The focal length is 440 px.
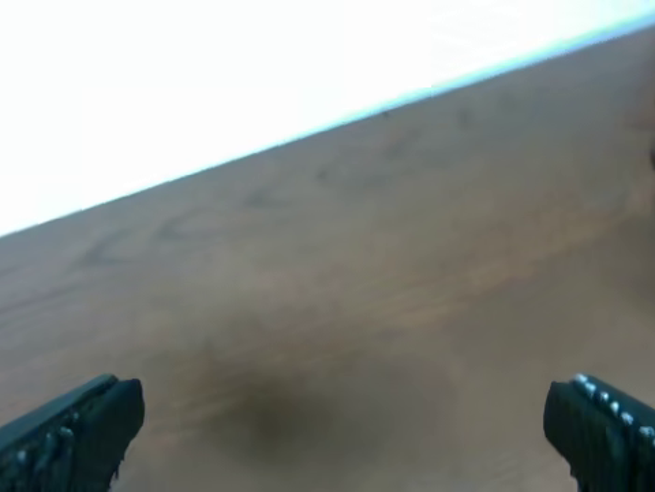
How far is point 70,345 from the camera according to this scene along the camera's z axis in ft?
1.461

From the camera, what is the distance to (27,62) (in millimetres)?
461

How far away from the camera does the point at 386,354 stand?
408 millimetres

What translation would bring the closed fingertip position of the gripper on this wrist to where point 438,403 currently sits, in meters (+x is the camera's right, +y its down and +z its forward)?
(0.092, 0.101, 0.278)

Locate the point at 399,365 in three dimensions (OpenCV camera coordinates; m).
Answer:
(0.065, 0.108, 0.400)

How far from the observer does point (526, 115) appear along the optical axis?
65.8cm

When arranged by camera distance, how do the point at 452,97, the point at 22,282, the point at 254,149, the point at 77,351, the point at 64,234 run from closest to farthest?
1. the point at 77,351
2. the point at 22,282
3. the point at 64,234
4. the point at 254,149
5. the point at 452,97

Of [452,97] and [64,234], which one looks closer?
[64,234]

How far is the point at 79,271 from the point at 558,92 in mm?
734

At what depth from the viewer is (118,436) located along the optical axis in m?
0.090

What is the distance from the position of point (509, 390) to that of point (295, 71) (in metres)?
0.465

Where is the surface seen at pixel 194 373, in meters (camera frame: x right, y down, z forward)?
(-0.122, 0.117, 0.412)

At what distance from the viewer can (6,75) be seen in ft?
1.510

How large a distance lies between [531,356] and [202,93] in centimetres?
47.8

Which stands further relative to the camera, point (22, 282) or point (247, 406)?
point (22, 282)

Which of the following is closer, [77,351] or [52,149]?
[77,351]

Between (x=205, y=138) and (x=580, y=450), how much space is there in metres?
0.588

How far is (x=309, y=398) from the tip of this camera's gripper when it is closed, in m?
0.309

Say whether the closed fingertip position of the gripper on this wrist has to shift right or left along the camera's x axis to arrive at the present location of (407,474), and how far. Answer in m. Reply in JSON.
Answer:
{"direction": "right", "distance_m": 0.059}

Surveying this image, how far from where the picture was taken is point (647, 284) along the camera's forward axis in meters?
0.435

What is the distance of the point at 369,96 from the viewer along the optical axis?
672 mm

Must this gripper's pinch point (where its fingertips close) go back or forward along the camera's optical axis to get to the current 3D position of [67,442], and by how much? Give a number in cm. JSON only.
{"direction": "back", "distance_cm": 2.1}

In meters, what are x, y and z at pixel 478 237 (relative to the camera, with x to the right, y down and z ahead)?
(0.172, -0.010, 0.497)

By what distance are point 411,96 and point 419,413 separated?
514 millimetres

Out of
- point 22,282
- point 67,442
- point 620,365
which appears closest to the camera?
point 67,442

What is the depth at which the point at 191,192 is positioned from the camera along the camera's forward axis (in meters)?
0.592

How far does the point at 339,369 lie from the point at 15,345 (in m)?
0.325
